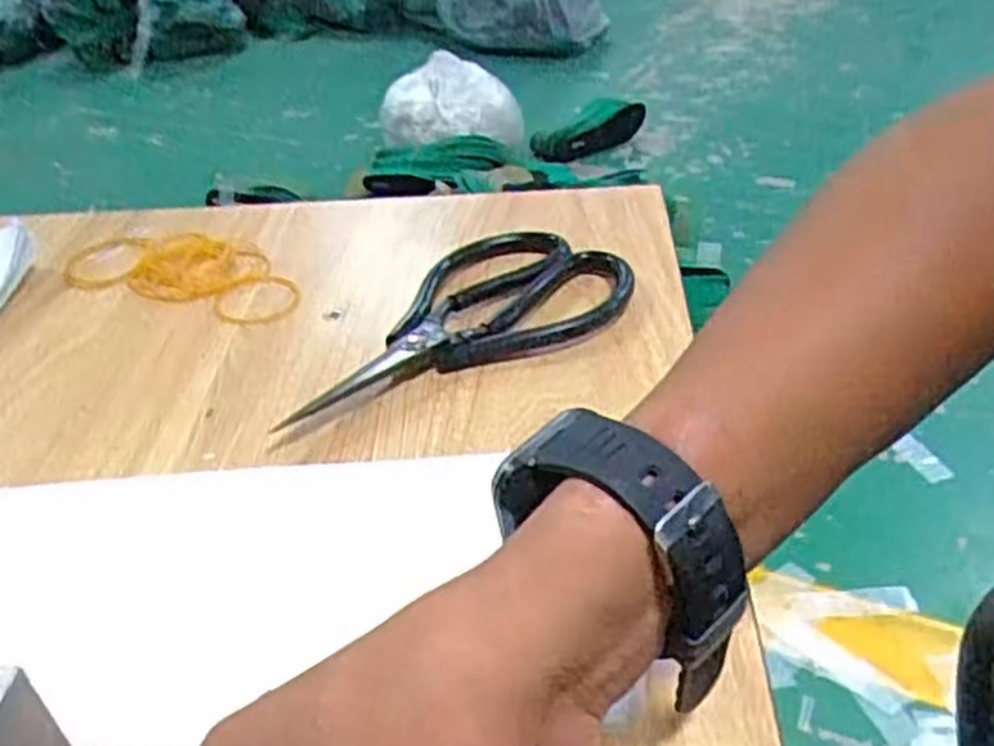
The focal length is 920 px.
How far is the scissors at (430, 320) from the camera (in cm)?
43.4
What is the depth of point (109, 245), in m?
0.511
